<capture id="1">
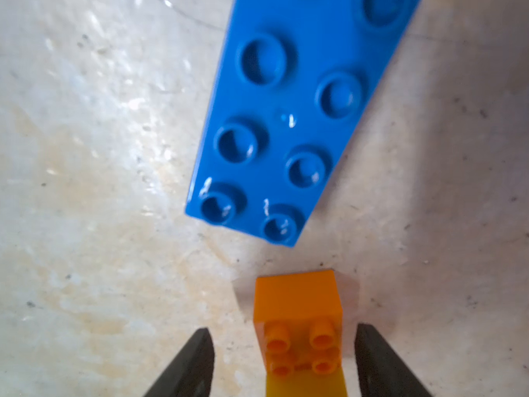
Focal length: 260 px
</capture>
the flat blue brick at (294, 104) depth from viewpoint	6cm
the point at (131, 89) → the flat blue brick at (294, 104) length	5cm
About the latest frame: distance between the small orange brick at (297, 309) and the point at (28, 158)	10cm
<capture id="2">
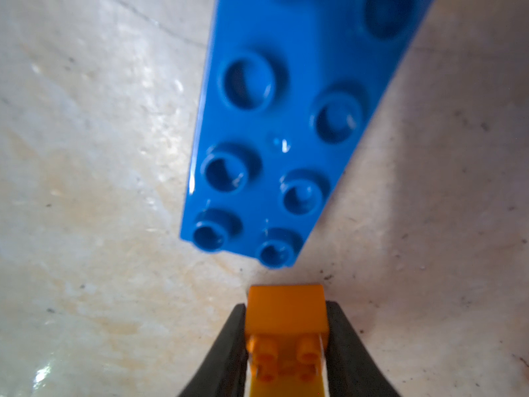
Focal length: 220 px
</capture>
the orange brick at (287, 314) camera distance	9cm
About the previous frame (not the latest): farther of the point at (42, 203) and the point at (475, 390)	The point at (475, 390)
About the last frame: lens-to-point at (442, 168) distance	7cm
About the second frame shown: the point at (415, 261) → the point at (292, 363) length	6cm
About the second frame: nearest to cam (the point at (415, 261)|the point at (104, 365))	The point at (415, 261)
